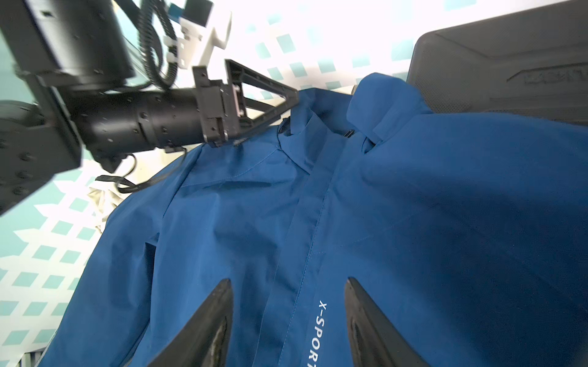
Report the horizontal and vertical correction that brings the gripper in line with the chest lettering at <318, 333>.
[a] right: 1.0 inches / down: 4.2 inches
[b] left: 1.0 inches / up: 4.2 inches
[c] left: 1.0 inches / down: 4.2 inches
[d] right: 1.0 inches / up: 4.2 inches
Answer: [a]
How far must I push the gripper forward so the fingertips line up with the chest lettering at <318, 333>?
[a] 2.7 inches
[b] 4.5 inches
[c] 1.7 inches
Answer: [c]
